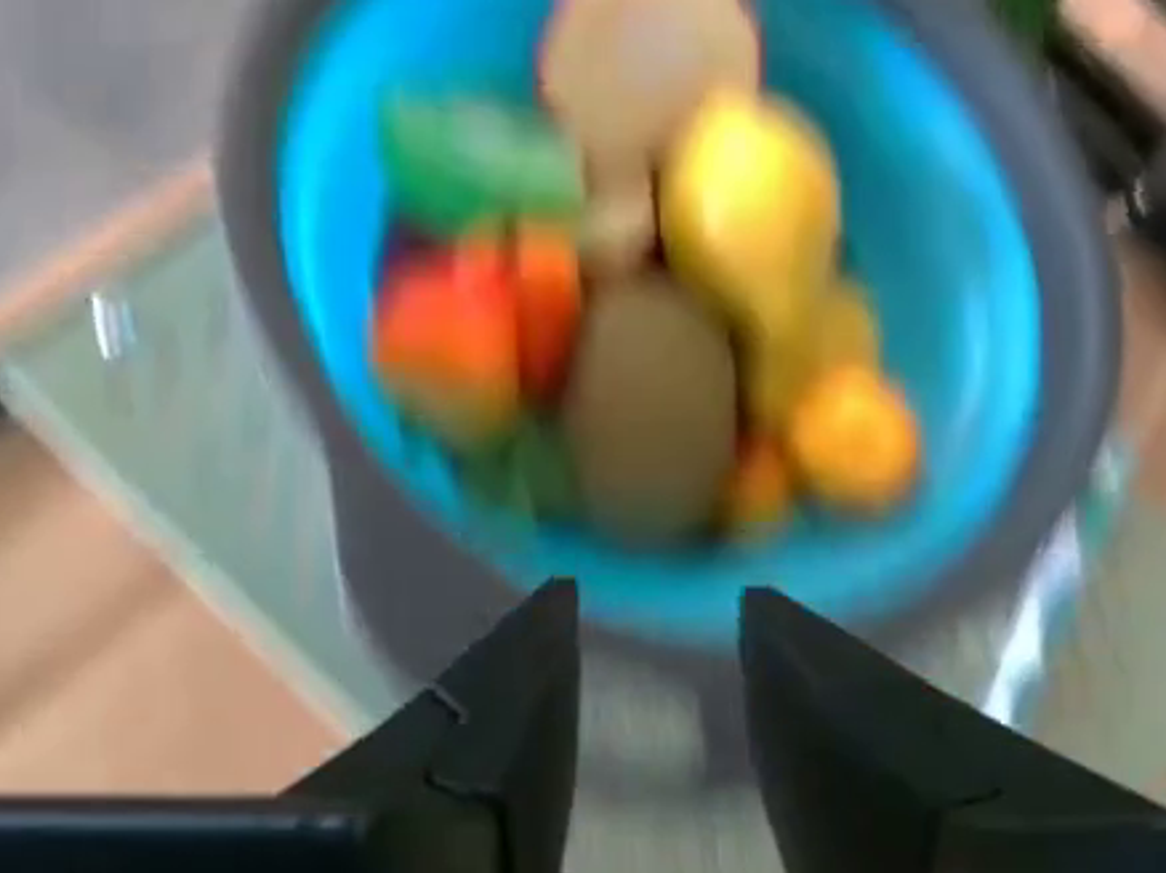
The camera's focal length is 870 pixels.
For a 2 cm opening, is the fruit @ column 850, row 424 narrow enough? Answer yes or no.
No
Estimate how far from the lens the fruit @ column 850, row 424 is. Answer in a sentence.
Along the camera's viewing axis, the fruit @ column 850, row 424 is 0.196 m out.
